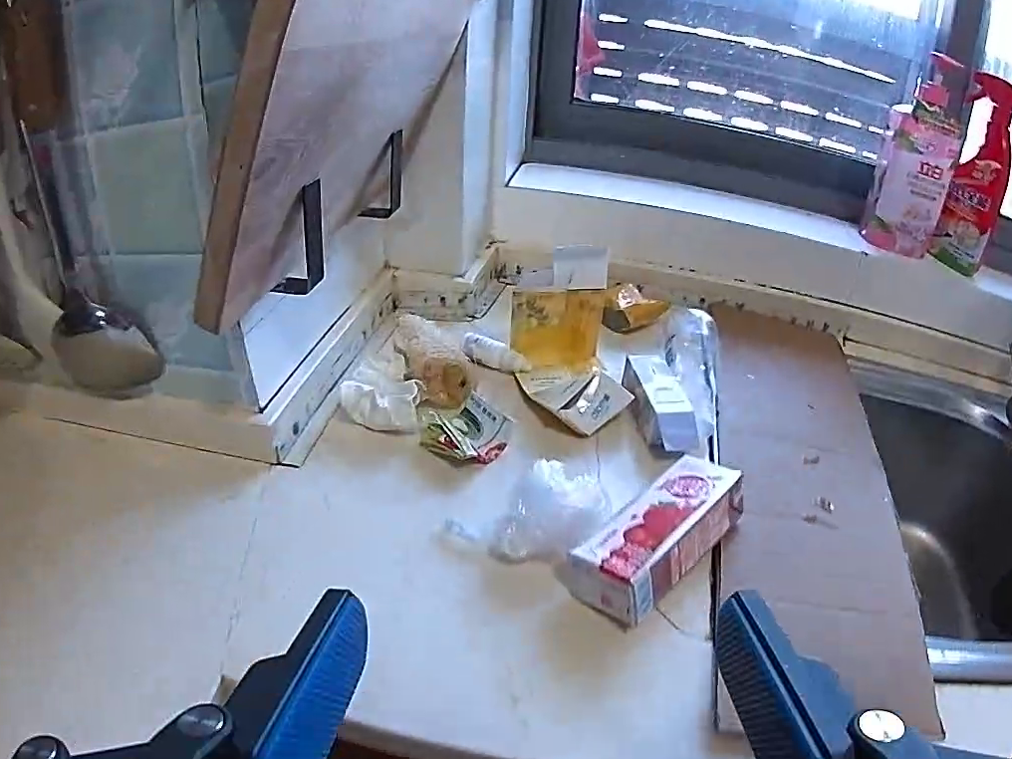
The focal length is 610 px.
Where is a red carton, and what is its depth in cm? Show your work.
Position in the image: (688, 508)
Opposite edges: (628, 505), (690, 567)
Span in pixels = sqrt((690 - 628)**2 + (567 - 505)**2) = 88 px
Actual span ~ 5.8 cm
Depth = focal length * actual span / span in pixels = 610 * 5.8 / 88 = 40.2 cm
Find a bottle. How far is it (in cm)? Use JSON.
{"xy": [926, 134], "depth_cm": 53.0}
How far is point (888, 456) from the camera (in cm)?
66.0
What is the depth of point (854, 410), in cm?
55.6
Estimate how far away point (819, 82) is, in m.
0.641
